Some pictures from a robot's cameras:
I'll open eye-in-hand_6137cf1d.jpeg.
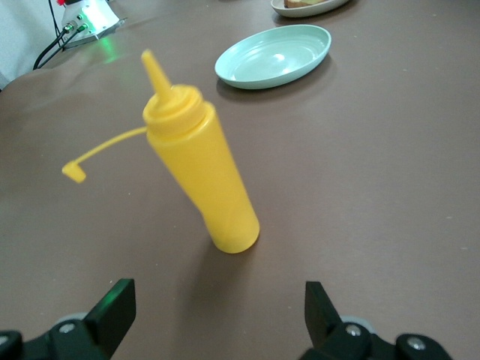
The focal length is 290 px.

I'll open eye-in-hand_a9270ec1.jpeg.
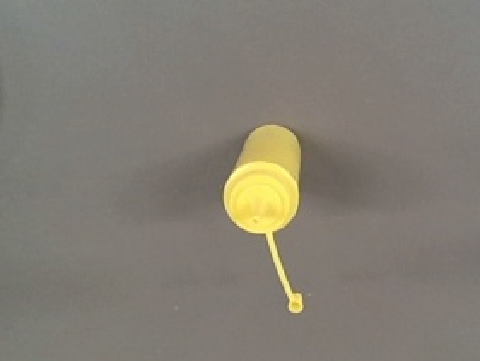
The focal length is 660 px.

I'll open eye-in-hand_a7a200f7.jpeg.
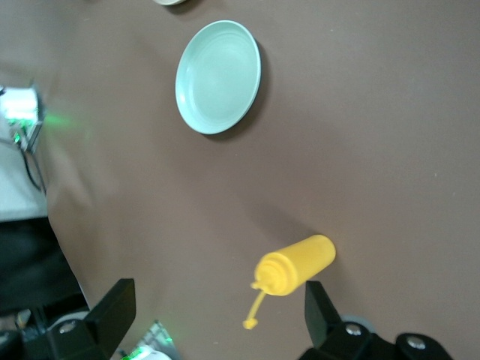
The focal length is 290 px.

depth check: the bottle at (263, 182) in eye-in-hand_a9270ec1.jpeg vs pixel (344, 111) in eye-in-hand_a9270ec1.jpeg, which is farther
Pixel (344, 111) in eye-in-hand_a9270ec1.jpeg
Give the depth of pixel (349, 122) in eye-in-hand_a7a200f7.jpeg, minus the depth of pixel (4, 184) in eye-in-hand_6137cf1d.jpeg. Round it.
-0.08 m
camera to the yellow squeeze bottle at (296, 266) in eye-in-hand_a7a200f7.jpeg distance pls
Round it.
0.32 m
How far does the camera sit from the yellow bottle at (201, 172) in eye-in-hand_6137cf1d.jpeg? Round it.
0.19 m
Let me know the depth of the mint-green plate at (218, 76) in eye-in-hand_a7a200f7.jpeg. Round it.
0.54 m
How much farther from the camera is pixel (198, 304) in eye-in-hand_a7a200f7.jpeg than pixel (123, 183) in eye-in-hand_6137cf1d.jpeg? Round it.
0.20 m
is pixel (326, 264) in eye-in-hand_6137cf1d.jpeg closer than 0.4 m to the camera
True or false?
True
